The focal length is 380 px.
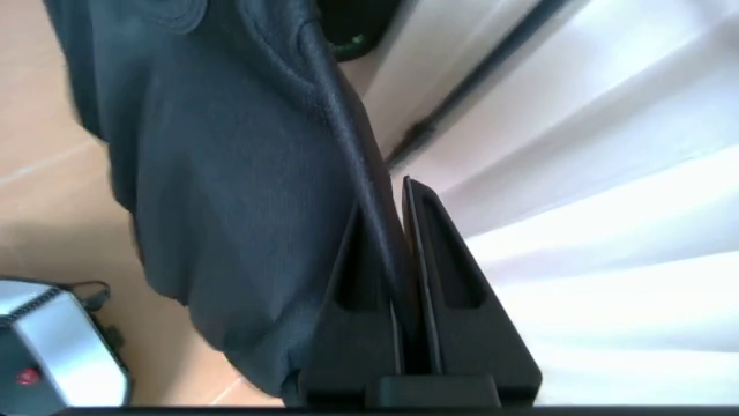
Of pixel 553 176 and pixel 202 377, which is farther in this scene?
pixel 202 377

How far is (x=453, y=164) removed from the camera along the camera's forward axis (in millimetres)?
851

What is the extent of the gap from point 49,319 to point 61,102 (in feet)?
2.131

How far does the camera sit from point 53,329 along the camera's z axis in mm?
730

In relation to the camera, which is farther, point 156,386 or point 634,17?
point 156,386

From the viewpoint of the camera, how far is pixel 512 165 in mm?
727

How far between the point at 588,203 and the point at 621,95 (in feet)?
0.608

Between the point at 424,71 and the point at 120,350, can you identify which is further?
the point at 120,350

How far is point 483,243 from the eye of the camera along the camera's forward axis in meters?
0.899

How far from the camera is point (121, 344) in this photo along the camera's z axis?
0.934 meters

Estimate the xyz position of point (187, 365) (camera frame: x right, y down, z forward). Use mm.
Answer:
(-485, 417, 982)

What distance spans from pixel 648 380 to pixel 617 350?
7.3 cm

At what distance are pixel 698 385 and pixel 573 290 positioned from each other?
0.242 m

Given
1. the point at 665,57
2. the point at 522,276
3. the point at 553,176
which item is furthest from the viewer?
the point at 522,276

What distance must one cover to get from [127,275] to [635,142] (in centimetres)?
116.2

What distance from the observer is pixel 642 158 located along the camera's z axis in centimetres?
53.0

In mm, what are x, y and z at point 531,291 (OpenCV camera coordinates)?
(377, 192, 865)

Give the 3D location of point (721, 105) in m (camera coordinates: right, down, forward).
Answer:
(0.419, -0.123, 0.441)

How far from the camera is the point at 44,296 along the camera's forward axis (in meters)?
0.751

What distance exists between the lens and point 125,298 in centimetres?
97.2

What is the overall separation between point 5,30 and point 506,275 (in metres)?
1.528

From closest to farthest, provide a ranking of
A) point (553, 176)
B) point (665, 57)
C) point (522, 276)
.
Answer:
point (665, 57) < point (553, 176) < point (522, 276)

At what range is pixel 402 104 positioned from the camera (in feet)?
2.685
